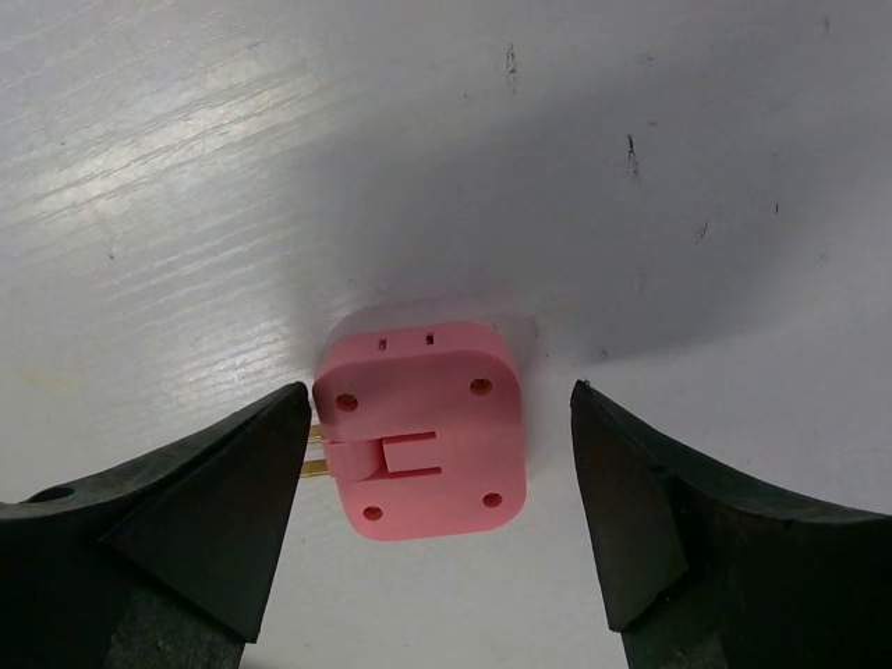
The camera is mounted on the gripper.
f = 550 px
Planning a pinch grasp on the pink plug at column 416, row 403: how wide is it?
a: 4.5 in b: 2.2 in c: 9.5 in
b
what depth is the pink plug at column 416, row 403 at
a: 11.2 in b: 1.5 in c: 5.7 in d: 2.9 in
c
